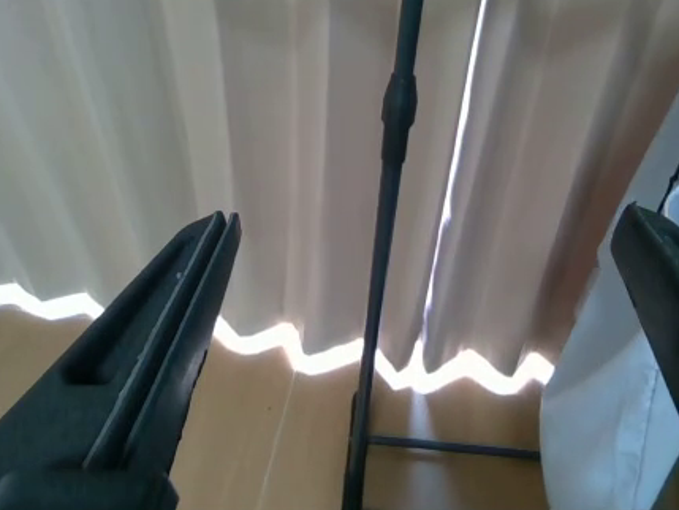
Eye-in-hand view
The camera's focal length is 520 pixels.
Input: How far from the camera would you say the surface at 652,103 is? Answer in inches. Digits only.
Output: 29.9
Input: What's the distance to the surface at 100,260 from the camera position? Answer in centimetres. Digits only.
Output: 123.7
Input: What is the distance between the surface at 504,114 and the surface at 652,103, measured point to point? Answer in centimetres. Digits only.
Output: 22.9
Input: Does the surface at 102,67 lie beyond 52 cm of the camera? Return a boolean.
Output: True
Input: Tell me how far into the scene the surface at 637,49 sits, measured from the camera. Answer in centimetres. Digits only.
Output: 71.0
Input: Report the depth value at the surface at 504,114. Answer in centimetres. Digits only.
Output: 81.6
